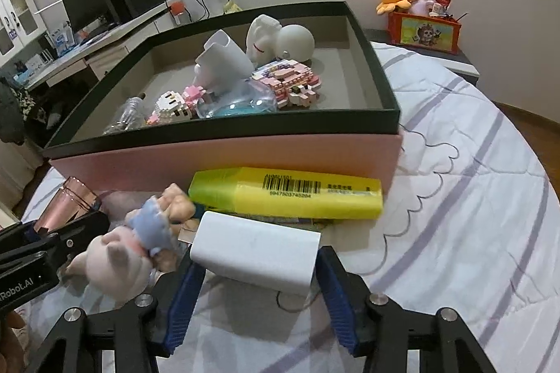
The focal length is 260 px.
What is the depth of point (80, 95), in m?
1.442
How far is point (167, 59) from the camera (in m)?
0.320
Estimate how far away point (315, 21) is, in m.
0.251
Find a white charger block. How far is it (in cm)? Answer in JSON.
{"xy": [269, 255], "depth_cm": 9.2}
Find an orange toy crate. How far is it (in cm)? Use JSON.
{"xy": [427, 33], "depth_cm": 74.5}
